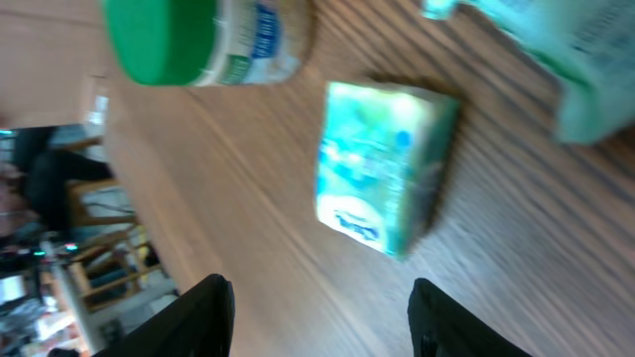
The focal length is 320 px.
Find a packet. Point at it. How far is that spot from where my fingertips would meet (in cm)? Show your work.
Where the fingertips would meet: at (315, 293), depth ≈ 9.5 cm
Packet: at (389, 119), depth ≈ 13.0 cm
Forward = object depth - fingertip depth = 13.0 - 9.5 = 3.5 cm
Right of the fingertips ≈ 3.0 cm
Down from the fingertips ≈ -5.8 cm
Total distance = √(forward² + right² + down²) = √(3.5² + 3.0² + (-5.8)²) = 7.4 cm
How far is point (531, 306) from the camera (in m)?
0.138
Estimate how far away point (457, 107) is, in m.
0.136
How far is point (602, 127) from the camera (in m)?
0.087
